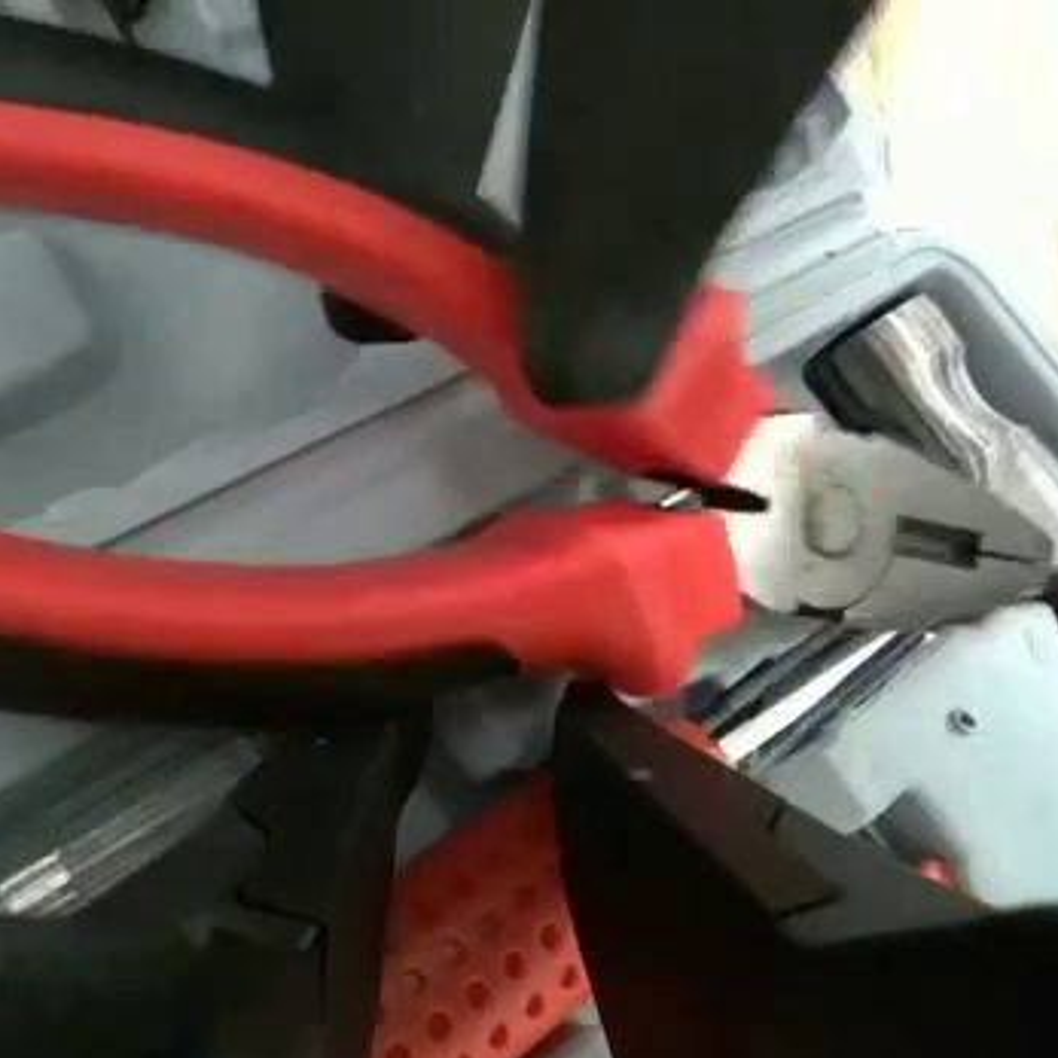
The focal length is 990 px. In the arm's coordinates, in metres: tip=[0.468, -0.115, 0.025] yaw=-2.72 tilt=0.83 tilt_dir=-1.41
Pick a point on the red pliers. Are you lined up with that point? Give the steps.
Red pliers: pixel (321, 580)
Spot straight below the gripper: (472, 737)
Gap right in the image ≈ -0.022 m
Gap up in the image ≈ 0.008 m
Image right, in the arm's axes = (cos(yaw), sin(yaw)) = (cos(-2.72), sin(-2.72)) = (-0.912, -0.409)
Image up, in the arm's axes = (-sin(yaw), cos(yaw)) = (0.409, -0.912)
Move = gap right × image right + gap up × image up = -0.022 × (-0.912, -0.409) + 0.008 × (0.409, -0.912) = (0.023, 0.002) m
Goal = tip + move = (0.468, -0.115) + (0.023, 0.002) = (0.491, -0.113) m
Distance to move = √(0.023² + 0.002²) = 0.023 m
Lined up (within 0.02 m)? 0.023 ≥ 0.02, so no
